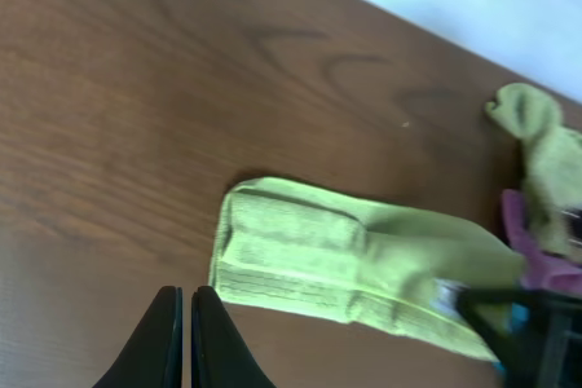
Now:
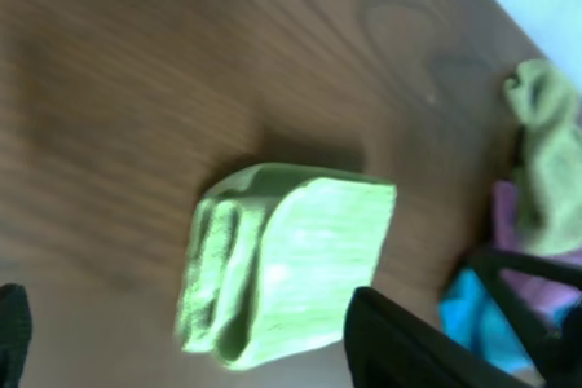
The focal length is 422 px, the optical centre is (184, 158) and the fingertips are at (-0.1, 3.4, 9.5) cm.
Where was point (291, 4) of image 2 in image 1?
[267, 73]
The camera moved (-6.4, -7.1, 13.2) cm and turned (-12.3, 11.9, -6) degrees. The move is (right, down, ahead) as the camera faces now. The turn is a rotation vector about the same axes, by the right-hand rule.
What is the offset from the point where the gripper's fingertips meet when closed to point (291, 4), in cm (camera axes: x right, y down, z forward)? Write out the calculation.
Match in image 1: (267, 73)
Lens distortion: small
Without the rotation = (267, 73) rotated by (12.3, -11.9, 6) degrees = (194, -19)
Disparity in x = 194 - 291 = -97 px
Pixels from centre = 194 - 184 = 10 px
Depth = (focal length * move right - pixels from centre * move ahead) / disparity = (422 * (-6.4) - 10 * 13.2) / (-97) = (-2700.8 - 132) / (-97) = -2832.8 / (-97) = 29.2 cm
Right of the camera = (x - centre x) * depth / focal length = (291 - 184) * 29.2 / 422 = 7.4 cm
Down from the camera = (y - centre y) * depth / focal length = (4 - 158) * 29.2 / 422 = -10.7 cm
From the fingertips = (right, down, depth) - fingertips = (7.4, -10.7, 29.2) - (-0.1, 3.4, 9.5) = (7.5, -14.1, 19.7) cm
If I closed now, would that point be between the fingertips? no
